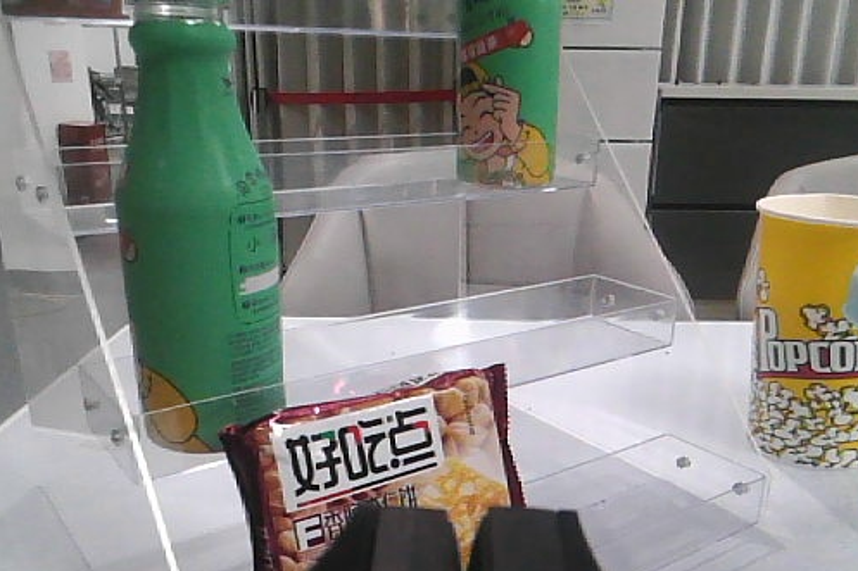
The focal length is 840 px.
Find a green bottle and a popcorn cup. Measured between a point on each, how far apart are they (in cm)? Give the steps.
Green bottle: pixel (199, 242), depth ≈ 34.7 cm
Popcorn cup: pixel (829, 330), depth ≈ 55.7 cm
Offset across the image ≈ 34.7 cm
Depth offset = 55.7 - 34.7 = 21.0 cm
Total distance = sqrt(offset across the image^2 + depth offset^2) = sqrt(34.7^2 + 21.0^2) = 40.6 cm
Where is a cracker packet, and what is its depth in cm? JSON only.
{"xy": [384, 478], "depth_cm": 37.0}
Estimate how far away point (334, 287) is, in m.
1.022
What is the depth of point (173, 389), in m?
0.368
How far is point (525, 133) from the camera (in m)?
0.525
